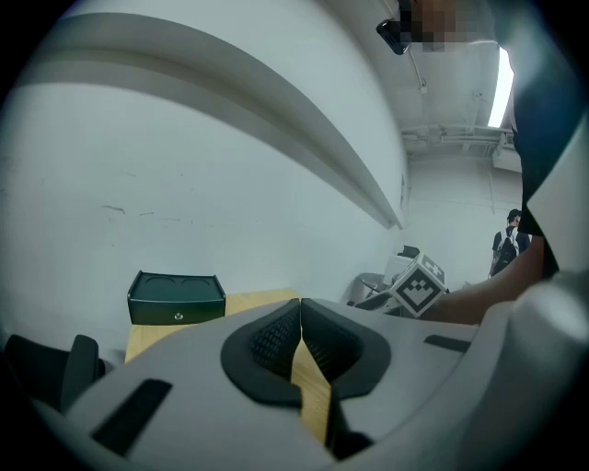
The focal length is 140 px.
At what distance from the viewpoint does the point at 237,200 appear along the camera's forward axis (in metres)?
0.454

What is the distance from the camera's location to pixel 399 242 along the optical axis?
248.0 centimetres

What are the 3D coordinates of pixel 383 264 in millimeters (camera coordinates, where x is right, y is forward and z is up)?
(1573, 2244, -564)

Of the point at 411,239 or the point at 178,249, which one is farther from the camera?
the point at 411,239

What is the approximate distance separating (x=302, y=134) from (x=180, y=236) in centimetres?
66.4

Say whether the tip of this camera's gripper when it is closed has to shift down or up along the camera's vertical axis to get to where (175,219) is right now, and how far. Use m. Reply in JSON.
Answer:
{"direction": "up", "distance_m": 0.094}

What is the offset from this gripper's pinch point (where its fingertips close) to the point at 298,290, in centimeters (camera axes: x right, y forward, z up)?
(0.6, 63.2, -26.5)

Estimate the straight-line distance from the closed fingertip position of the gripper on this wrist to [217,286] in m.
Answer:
0.382

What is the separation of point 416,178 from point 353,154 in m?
2.986

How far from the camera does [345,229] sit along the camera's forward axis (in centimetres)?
101.5

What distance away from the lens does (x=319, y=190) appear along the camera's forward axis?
74.5 centimetres

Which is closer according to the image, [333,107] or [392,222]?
[333,107]

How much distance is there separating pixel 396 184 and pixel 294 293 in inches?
69.81

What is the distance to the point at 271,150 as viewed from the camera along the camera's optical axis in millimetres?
507

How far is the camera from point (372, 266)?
5.639ft

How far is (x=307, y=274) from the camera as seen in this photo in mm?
778

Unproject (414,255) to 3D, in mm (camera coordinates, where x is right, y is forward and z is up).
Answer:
(2031, 1950, -378)

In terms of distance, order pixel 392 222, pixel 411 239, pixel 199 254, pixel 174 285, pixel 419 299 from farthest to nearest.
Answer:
pixel 411 239 > pixel 392 222 > pixel 199 254 > pixel 174 285 > pixel 419 299

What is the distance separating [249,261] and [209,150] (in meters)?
0.416

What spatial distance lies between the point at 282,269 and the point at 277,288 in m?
0.093

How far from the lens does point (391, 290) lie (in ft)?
0.620

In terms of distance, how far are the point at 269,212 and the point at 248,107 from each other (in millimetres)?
426

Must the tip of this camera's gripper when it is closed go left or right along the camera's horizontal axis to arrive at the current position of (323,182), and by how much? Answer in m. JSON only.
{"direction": "right", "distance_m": 0.148}

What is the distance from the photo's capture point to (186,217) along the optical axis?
350 millimetres

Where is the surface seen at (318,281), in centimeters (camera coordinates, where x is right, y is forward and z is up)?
(14.7, 86.7, -31.6)

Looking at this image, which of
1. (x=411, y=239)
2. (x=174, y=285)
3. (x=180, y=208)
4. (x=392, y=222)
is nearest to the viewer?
(x=174, y=285)

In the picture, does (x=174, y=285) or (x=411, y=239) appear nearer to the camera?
(x=174, y=285)
